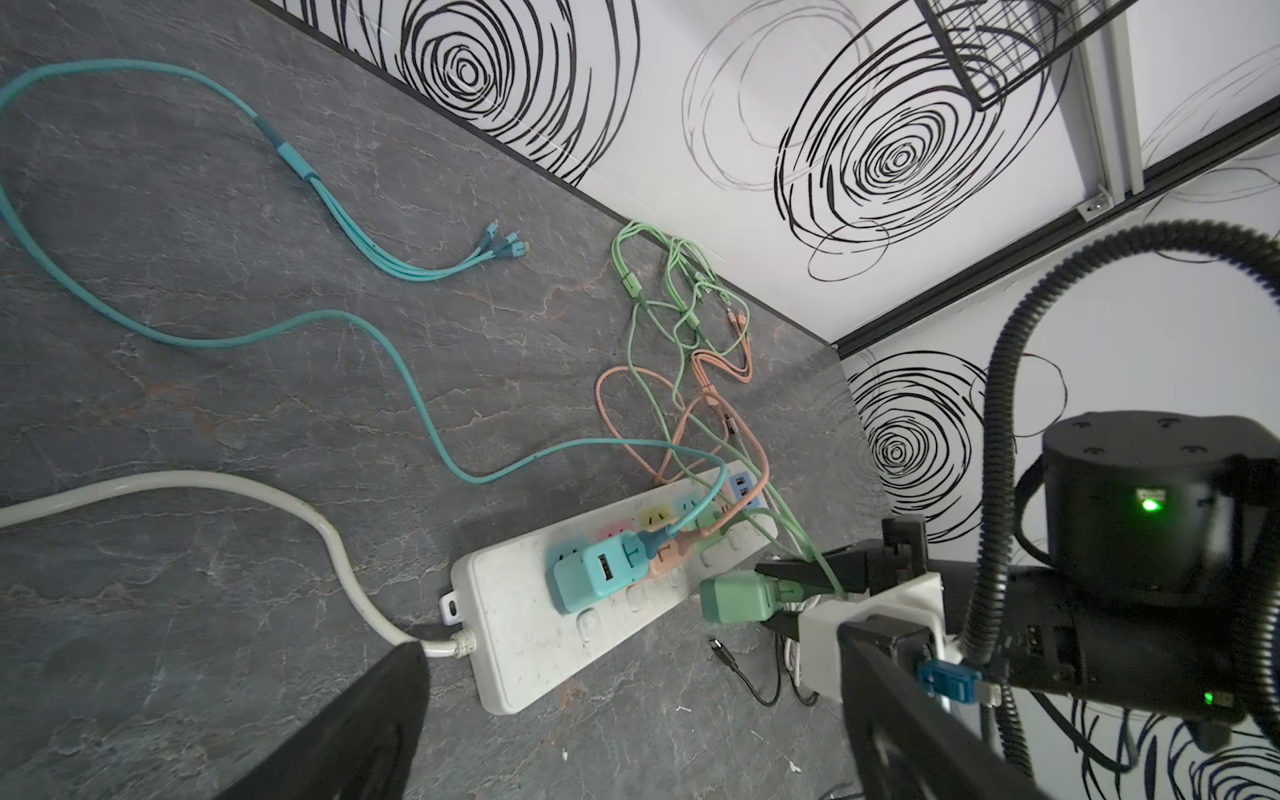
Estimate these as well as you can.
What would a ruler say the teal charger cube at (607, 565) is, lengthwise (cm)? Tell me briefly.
The longest side of the teal charger cube at (607, 565) is approximately 5.5 centimeters.
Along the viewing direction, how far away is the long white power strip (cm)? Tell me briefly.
The long white power strip lies at roughly 24.3 centimeters from the camera.
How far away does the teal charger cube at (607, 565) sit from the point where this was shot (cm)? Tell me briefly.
Along the camera's viewing axis, the teal charger cube at (607, 565) is 24.2 centimeters out.
